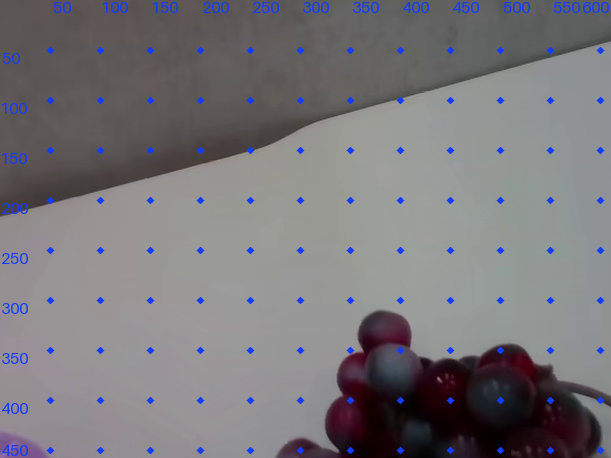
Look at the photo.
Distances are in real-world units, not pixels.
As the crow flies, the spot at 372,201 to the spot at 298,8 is 18.4 cm.
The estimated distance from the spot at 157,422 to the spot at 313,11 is 34.1 cm.
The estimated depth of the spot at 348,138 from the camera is 52.0 cm.
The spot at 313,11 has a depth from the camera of 52.1 cm.
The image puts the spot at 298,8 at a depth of 52.0 cm.
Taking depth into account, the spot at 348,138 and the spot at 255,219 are 11.3 cm apart.
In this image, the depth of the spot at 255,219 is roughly 45.7 cm.
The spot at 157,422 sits 31.8 cm from the camera.
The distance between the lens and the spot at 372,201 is 43.4 cm.
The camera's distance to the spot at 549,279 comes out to 32.9 cm.
